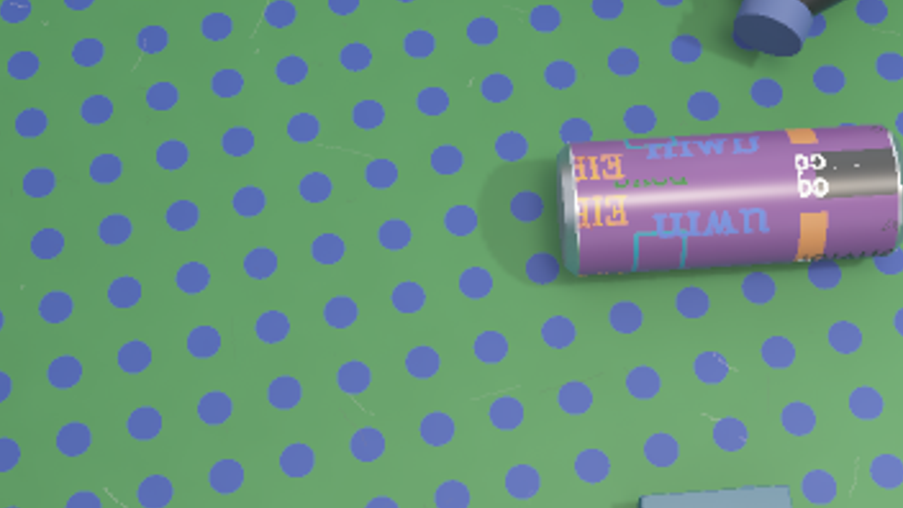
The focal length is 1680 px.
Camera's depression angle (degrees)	70
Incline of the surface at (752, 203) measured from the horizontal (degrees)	26
